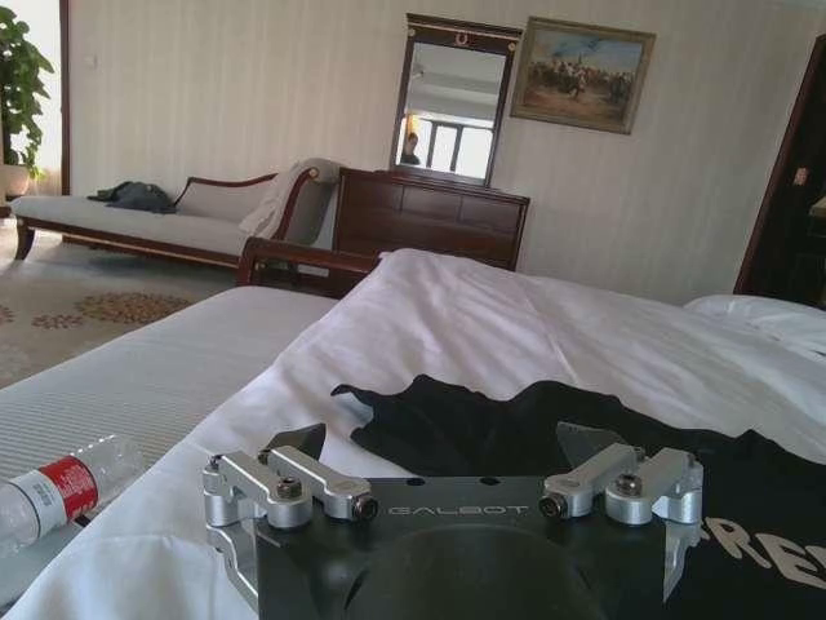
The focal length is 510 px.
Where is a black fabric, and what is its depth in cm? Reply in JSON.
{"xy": [138, 196], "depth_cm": 333.0}
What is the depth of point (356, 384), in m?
0.564
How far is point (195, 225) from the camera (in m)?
3.079
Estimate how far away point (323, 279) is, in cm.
347.7
